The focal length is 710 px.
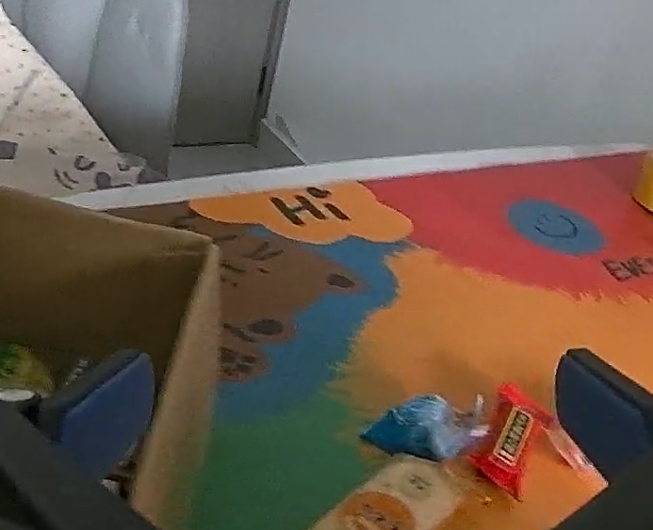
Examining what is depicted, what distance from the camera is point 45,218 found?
0.28 meters

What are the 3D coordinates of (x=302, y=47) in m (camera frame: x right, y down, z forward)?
(-0.073, -0.643, 2.013)

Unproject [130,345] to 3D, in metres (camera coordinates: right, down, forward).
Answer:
(-0.089, 0.038, 0.309)

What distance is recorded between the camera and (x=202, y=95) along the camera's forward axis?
7.003 ft

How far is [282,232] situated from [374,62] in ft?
4.39

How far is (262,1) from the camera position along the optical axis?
2.04 metres

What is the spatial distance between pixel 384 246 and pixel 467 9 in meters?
1.10

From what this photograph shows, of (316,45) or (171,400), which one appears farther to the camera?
(316,45)

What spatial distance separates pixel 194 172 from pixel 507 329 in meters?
1.74

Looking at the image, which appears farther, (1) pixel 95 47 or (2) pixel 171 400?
(1) pixel 95 47

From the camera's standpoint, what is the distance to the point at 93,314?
0.30m

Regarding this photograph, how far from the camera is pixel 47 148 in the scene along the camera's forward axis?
2.935 feet

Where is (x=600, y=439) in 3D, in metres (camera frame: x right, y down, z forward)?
(0.051, 0.034, 0.122)

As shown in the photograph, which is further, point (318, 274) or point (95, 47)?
point (95, 47)

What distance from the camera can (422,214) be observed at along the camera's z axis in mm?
568

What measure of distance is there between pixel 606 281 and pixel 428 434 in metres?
0.28

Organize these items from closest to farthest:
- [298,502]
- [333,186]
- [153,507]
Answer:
[153,507] < [298,502] < [333,186]

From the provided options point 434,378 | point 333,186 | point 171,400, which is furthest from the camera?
point 333,186

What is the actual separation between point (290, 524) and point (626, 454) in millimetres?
212

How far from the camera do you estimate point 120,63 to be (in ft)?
3.20

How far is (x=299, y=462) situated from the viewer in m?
0.33

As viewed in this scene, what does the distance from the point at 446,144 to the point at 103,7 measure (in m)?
0.86

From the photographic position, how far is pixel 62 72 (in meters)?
0.97
